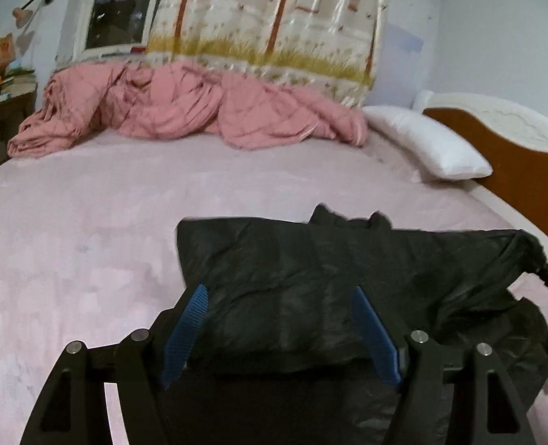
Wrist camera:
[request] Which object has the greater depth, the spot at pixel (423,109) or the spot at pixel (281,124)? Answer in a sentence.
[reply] Checking the spot at pixel (423,109) against the spot at pixel (281,124), the farther from the camera turns out to be the spot at pixel (423,109).
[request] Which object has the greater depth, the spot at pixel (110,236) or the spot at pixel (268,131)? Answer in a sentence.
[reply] Checking the spot at pixel (110,236) against the spot at pixel (268,131), the farther from the camera turns out to be the spot at pixel (268,131).
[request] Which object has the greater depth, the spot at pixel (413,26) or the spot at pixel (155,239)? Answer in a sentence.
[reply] Checking the spot at pixel (413,26) against the spot at pixel (155,239), the farther from the camera turns out to be the spot at pixel (413,26).
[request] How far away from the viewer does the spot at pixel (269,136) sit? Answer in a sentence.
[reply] Along the camera's viewing axis, the spot at pixel (269,136) is 87.0cm out.
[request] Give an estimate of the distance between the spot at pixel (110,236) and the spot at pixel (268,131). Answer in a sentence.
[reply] Taking depth into account, the spot at pixel (110,236) and the spot at pixel (268,131) are 70.5cm apart.
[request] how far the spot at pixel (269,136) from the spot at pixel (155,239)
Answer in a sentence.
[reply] Measured in 3D, the distance from the spot at pixel (269,136) to the spot at pixel (155,239) is 65.8cm.
